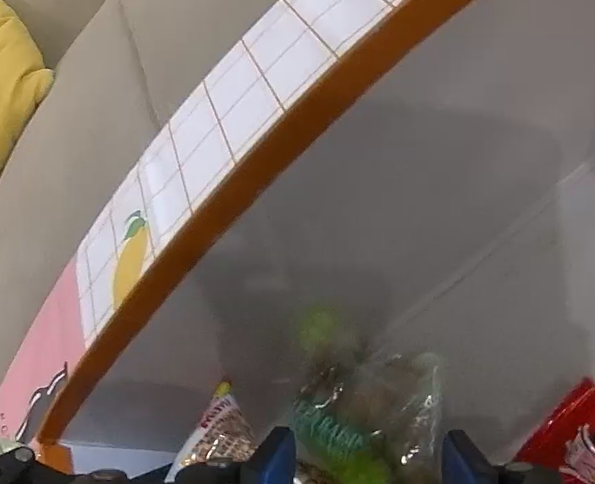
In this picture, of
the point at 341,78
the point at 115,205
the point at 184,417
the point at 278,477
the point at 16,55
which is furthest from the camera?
the point at 16,55

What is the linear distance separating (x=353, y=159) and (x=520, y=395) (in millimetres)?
109

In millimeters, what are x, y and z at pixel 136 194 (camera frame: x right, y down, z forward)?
(-143, -45, 445)

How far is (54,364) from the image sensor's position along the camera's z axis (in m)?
0.47

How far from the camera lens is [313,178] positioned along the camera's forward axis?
0.472ft

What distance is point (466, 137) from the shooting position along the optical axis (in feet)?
0.50

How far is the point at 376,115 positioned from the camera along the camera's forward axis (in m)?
0.14

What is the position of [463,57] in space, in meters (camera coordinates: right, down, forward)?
(0.043, -0.051, 0.129)

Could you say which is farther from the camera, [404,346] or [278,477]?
[404,346]

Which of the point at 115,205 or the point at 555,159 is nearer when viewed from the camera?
the point at 555,159

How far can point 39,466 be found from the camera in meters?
0.17

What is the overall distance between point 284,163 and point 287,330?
74 millimetres

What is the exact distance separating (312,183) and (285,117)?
0.077ft

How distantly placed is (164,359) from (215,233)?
0.06 meters

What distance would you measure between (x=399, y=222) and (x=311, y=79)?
0.19 m

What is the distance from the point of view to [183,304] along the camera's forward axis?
160 millimetres

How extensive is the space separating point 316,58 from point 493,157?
0.20 meters

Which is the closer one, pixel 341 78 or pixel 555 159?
pixel 341 78

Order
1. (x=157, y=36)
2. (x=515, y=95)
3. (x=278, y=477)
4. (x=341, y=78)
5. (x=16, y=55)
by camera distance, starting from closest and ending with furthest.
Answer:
1. (x=278, y=477)
2. (x=341, y=78)
3. (x=515, y=95)
4. (x=157, y=36)
5. (x=16, y=55)

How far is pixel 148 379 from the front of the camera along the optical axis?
0.586ft

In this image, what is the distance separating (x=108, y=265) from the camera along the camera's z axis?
439 millimetres

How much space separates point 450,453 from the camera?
10.8 centimetres

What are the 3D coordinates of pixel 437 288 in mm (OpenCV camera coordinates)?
(57, 19, 207)
